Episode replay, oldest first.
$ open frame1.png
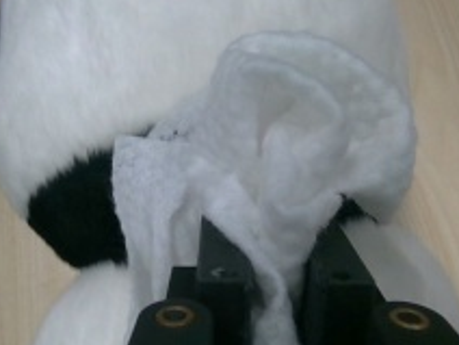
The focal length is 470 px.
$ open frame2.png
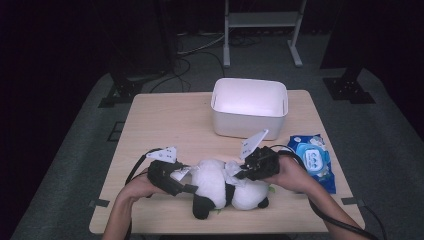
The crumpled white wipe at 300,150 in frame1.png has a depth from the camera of 9 cm.
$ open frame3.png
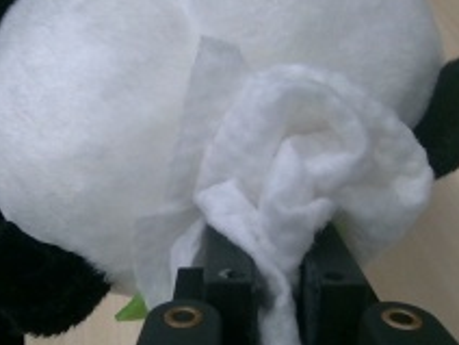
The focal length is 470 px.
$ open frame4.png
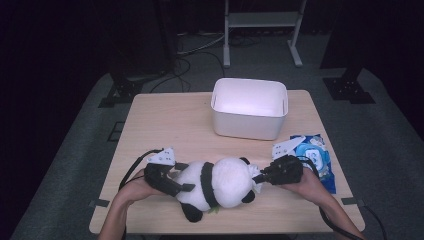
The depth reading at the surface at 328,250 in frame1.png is 9 cm.
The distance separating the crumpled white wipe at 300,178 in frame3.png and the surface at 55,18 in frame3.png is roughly 7 cm.
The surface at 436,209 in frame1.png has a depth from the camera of 23 cm.
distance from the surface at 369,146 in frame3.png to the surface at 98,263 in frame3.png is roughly 7 cm
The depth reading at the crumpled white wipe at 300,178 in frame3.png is 9 cm.
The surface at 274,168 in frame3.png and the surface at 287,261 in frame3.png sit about 2 cm from each other.
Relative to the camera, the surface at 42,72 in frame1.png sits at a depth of 13 cm.
